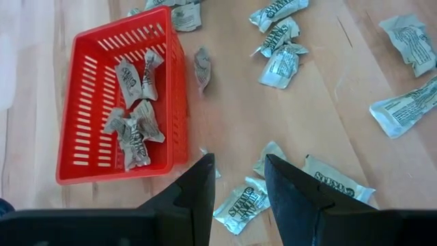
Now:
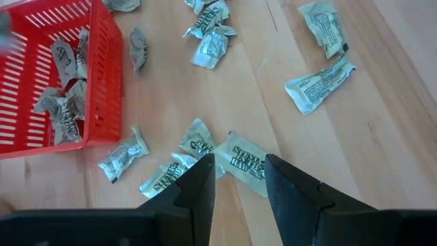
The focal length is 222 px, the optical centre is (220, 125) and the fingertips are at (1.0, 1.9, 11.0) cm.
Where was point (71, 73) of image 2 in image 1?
[136, 93]
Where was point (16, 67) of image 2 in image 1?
[88, 89]
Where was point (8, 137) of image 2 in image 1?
[83, 157]
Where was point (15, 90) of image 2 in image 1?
[88, 112]
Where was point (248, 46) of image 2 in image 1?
[320, 65]
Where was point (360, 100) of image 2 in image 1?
out of view
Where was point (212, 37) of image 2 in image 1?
[283, 57]
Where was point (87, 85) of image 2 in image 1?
[162, 107]
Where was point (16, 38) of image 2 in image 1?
[88, 62]
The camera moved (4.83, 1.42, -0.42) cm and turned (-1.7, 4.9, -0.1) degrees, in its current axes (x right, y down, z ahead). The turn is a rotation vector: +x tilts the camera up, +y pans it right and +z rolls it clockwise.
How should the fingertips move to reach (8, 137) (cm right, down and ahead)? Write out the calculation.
Match in image 1: (83, 157)
Lens distortion: small
Corrected for the turn = (83, 157) rotated by (1.7, -4.9, 0.1) degrees = (56, 152)
Shift in x = 56 - 8 = 48 px
Pixels from centre = 56 - 220 = -164 px
Depth = (focal length * move right - pixels from centre * move ahead) / shift = (222 * 4.83 - (-164) * (-0.42)) / 48 = (1072.26 - 68.88) / 48 = 1003.38 / 48 = 20.9 cm
Right of the camera: about -20.2 cm
Down from the camera: about 1.1 cm
From the fingertips = (right, down, depth) - fingertips = (-20.2, 1.1, 20.9) - (1.0, 1.9, 11.0) = (-21.2, -0.8, 9.9) cm
If I closed now, would that point be between the fingertips? no
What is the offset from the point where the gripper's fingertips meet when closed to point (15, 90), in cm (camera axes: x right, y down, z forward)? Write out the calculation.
Match in image 1: (88, 112)
Lens distortion: small
Corrected for the turn = (88, 112) rotated by (1.7, -4.9, 0.1) degrees = (61, 104)
Shift in x = 61 - 15 = 46 px
Pixels from centre = 61 - 220 = -159 px
Depth = (focal length * move right - pixels from centre * move ahead) / shift = (222 * 4.83 - (-159) * (-0.42)) / 46 = (1072.26 - 66.78) / 46 = 1005.48 / 46 = 21.9 cm
Right of the camera: about -20.5 cm
Down from the camera: about -3.5 cm
From the fingertips = (right, down, depth) - fingertips = (-20.5, -3.5, 21.9) - (1.0, 1.9, 11.0) = (-21.5, -5.4, 10.9) cm
If I closed now, would that point be between the fingertips? no
